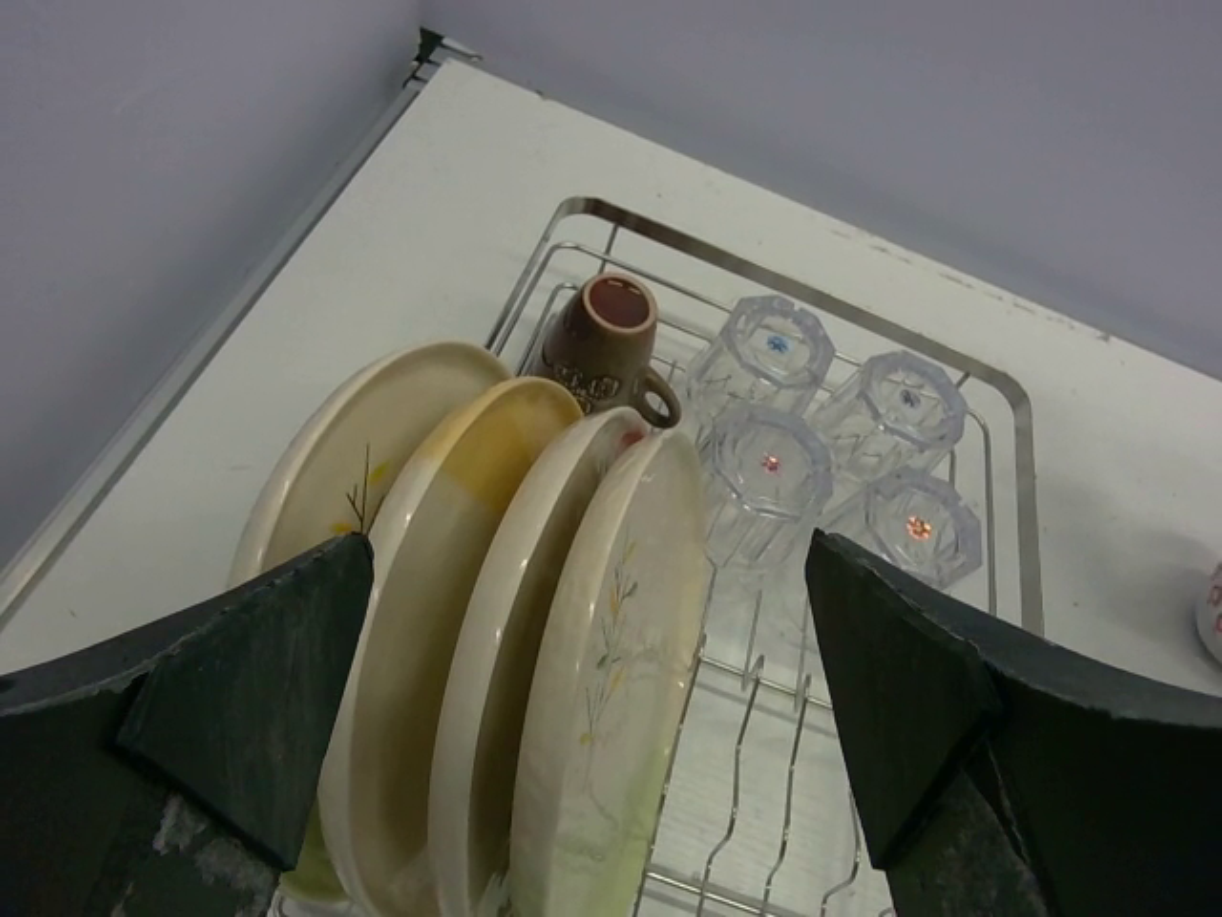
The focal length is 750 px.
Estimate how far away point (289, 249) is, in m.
0.511
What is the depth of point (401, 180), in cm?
56.0
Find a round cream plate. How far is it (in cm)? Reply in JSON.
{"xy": [621, 631], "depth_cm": 26.9}
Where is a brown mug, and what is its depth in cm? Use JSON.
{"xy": [596, 352], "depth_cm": 39.4}
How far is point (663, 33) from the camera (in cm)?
60.9
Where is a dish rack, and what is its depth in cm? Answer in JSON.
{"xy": [757, 835], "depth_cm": 38.7}
